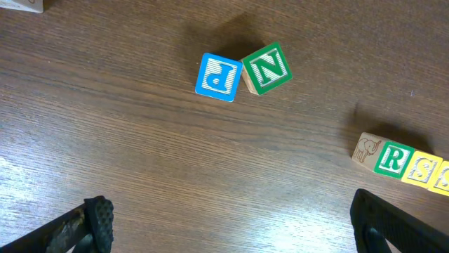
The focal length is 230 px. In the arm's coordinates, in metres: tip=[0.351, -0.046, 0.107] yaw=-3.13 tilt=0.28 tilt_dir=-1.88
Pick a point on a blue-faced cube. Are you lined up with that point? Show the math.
Blue-faced cube: pixel (220, 69)
Spot straight below the gripper: (212, 139)
Gap right in the image ~ 0.006 m
Gap up in the image ~ 0.061 m
Image right, in the arm's axes = (cos(yaw), sin(yaw)) = (cos(-3.13), sin(-3.13)) = (-1.000, -0.012)
Image up, in the arm's axes = (-sin(yaw), cos(yaw)) = (0.012, -1.000)
Move = gap right * image right + gap up * image up = 0.006 * (-1.000, -0.012) + 0.061 * (0.012, -1.000) = (-0.005, -0.061) m
Target = tip + move = (0.351, -0.046) + (-0.005, -0.061) = (0.346, -0.107) m
Distance to move = sqrt((-0.005)**2 + (-0.061)**2) = 0.061 m
Lined up (within 0.02 m)? 0.061 >= 0.02, so no
